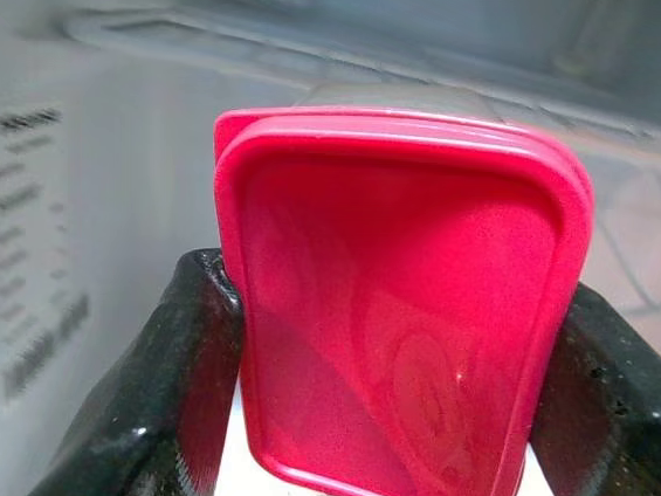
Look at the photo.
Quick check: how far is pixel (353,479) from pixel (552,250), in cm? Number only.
6.4
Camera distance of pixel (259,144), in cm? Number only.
7.1
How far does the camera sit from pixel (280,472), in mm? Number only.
105
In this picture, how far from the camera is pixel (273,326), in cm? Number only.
8.8
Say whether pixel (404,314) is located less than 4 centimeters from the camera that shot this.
no
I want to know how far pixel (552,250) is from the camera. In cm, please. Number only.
6.7
